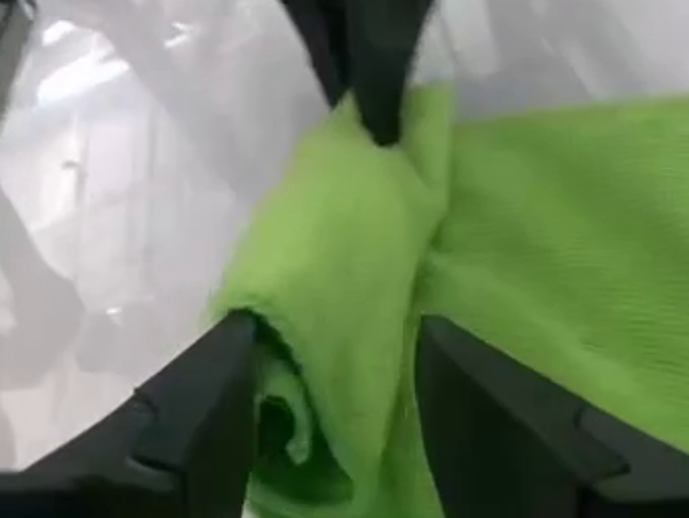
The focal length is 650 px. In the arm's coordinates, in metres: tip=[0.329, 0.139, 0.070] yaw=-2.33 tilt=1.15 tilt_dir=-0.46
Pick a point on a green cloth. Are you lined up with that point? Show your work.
Green cloth: pixel (667, 244)
Going straight down, the gripper lands at: (490, 472)
Offset right in the image ~ 0.057 m
Offset up in the image ~ 0.049 m
Image right, in the arm's axes = (cos(yaw), sin(yaw)) = (cos(-2.33), sin(-2.33)) = (-0.688, -0.725)
Image up, in the arm's axes = (-sin(yaw), cos(yaw)) = (0.725, -0.688)
Move = offset right * image right + offset up * image up = 0.057 * (-0.688, -0.725) + 0.049 * (0.725, -0.688) = (-0.004, -0.075) m
Target = tip + move = (0.329, 0.139) + (-0.004, -0.075) = (0.325, 0.064) m
Length of the move = sqrt((-0.004)**2 + (-0.075)**2) = 0.075 m
Lined up (within 0.02 m)? 0.075 >= 0.02, so no
